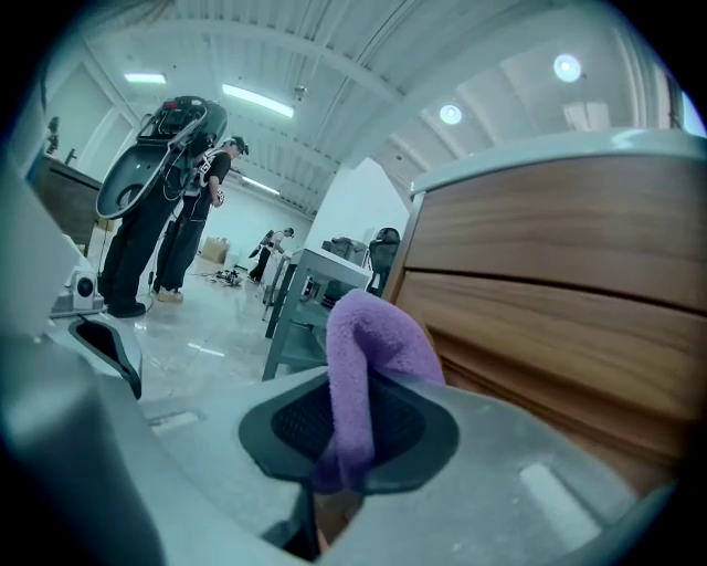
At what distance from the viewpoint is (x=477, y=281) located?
0.270 ft

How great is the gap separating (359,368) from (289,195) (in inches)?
220.92

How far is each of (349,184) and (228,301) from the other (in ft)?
9.531

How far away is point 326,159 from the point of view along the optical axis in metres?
2.972

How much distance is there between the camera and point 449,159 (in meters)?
3.351

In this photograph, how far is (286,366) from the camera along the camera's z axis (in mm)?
1041

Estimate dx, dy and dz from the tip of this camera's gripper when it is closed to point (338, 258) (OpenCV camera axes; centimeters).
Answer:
(-8.3, -19.0, 77.9)

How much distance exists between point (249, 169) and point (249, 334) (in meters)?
4.919

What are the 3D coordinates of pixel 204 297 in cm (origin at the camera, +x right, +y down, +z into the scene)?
(-175.1, 16.7, 155.3)

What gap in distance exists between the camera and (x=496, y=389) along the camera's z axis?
0.189 feet

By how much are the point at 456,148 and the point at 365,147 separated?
2.619m

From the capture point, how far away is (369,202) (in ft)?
11.533

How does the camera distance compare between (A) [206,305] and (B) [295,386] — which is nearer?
(B) [295,386]

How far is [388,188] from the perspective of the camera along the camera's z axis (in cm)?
381.3

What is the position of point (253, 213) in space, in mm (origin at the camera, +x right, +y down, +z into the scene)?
(-3170, -2174, 4514)

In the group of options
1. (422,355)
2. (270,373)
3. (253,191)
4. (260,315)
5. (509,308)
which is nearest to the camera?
(509,308)

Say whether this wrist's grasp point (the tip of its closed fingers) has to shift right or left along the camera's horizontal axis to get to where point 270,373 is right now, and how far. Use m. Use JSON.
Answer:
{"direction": "left", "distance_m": 0.457}

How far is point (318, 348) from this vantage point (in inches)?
44.31

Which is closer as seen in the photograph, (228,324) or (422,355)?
(422,355)

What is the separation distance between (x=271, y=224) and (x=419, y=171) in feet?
15.303

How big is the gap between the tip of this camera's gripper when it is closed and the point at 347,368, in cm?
3.2

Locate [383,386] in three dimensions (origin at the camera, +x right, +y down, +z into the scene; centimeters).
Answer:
(1.4, 5.2, 7.6)

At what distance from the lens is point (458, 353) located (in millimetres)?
81

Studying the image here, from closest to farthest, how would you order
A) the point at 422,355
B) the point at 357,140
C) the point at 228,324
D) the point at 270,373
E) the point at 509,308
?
1. the point at 509,308
2. the point at 422,355
3. the point at 270,373
4. the point at 228,324
5. the point at 357,140

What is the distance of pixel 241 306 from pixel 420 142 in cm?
493.5

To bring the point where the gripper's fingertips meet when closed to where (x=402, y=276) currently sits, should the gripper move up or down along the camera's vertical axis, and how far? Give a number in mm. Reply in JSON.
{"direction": "up", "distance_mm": 59}

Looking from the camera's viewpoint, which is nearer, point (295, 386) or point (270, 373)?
point (295, 386)
